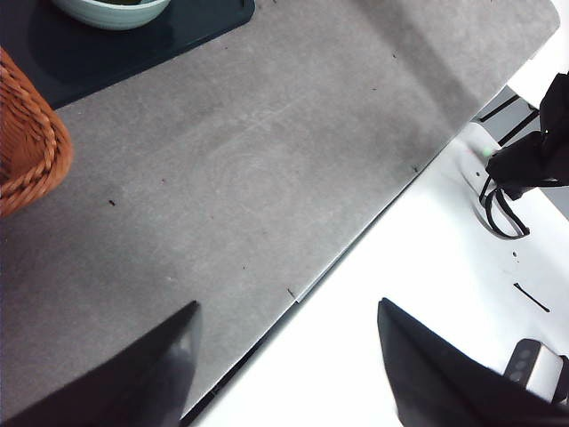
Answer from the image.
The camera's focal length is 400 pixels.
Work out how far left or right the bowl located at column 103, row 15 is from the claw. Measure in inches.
Left by 5.8 inches
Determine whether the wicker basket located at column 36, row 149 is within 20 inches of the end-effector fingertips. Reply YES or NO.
YES
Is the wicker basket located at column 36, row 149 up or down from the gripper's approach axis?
Up
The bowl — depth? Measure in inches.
12.5 inches
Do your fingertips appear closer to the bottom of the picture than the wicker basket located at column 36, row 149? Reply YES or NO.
YES
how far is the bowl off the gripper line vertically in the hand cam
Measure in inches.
Up by 4.2 inches
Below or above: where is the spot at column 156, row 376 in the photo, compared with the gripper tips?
Below
